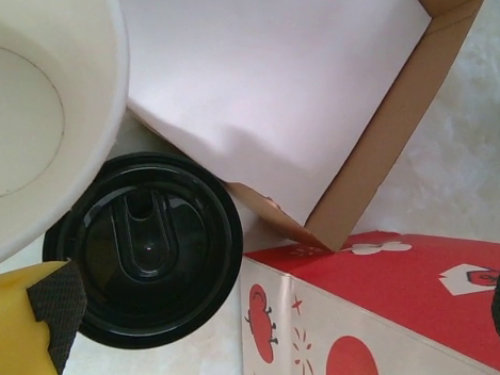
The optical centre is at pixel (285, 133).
<question>quick one: x, y, z of the black lid from the camera in millimetres? axes x right, y down, z forward.</question>
<answer>-68, 52, 212</answer>
